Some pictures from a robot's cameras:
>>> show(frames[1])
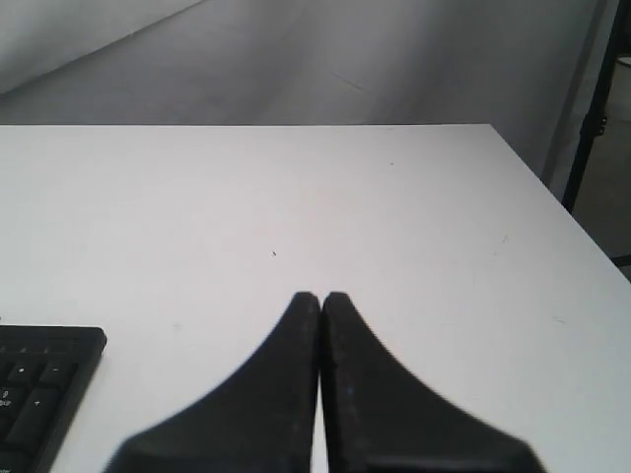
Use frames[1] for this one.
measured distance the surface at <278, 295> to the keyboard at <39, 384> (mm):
161
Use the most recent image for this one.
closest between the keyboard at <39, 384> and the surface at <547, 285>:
keyboard at <39, 384>
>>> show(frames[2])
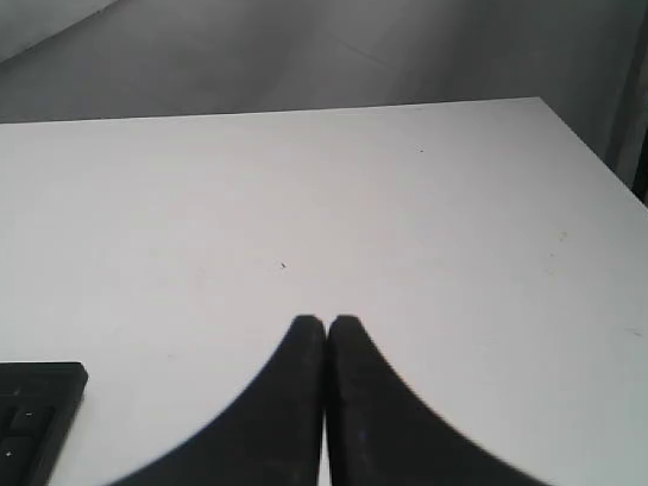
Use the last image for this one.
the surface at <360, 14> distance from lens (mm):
778
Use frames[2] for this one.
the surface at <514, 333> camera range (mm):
350
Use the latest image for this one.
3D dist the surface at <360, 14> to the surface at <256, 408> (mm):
773
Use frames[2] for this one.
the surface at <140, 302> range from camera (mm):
385
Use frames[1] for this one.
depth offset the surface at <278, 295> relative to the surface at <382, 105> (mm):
-479
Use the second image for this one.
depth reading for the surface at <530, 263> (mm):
404
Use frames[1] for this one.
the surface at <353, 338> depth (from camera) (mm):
91
